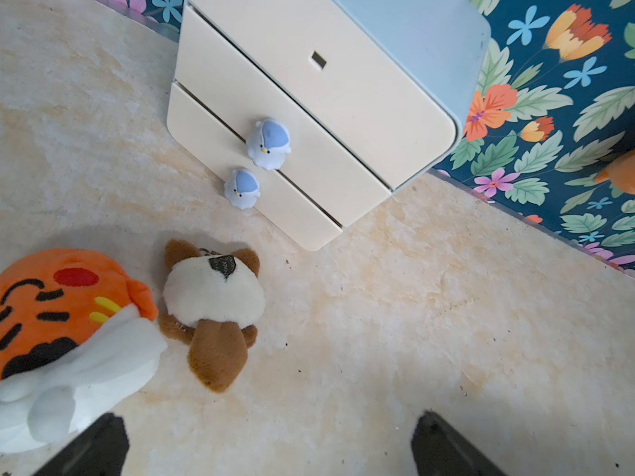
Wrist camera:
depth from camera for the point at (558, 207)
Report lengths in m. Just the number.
0.570

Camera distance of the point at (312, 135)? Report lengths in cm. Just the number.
21.2

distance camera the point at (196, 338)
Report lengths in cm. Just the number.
18.7

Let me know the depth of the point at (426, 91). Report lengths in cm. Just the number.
17.0

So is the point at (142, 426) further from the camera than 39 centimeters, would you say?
no

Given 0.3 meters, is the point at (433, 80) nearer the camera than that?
yes

